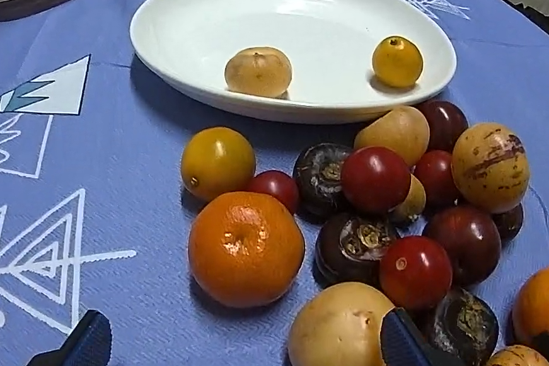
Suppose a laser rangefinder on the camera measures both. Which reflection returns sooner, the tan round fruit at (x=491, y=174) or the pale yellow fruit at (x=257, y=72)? The tan round fruit
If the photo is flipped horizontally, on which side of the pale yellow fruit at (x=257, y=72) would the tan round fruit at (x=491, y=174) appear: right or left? Left
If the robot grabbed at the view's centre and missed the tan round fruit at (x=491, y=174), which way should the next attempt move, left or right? Right
